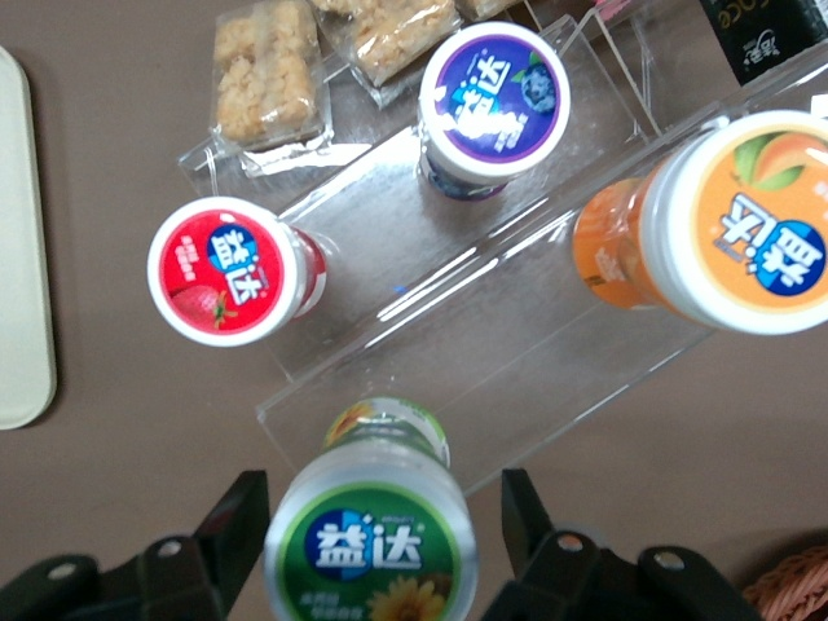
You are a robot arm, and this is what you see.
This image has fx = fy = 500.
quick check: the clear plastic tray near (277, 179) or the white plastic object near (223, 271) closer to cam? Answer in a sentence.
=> For the clear plastic tray near (277, 179) versus the white plastic object near (223, 271), closer to the camera is the white plastic object.
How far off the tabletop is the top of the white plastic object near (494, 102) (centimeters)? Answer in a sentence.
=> The top of the white plastic object near (494, 102) is 17.2 centimeters above the tabletop.
